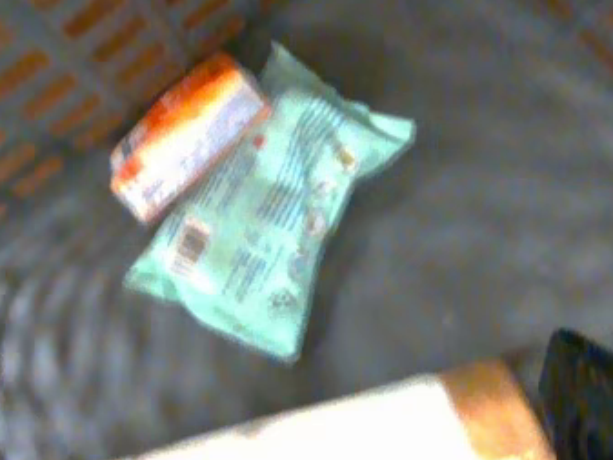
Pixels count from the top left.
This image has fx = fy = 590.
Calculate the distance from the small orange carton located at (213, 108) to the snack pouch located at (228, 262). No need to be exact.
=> It's about 7 cm.
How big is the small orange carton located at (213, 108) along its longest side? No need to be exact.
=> It measures roughly 8 cm.
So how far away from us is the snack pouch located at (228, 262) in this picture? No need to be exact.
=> Its depth is about 26 cm.
